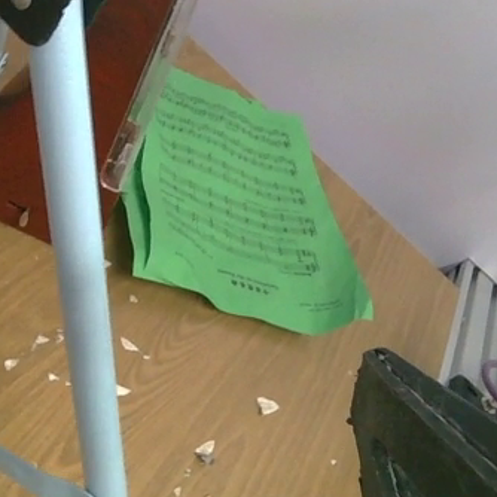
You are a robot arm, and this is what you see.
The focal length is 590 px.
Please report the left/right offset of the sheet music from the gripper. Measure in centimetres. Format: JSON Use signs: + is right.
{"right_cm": 5.7}
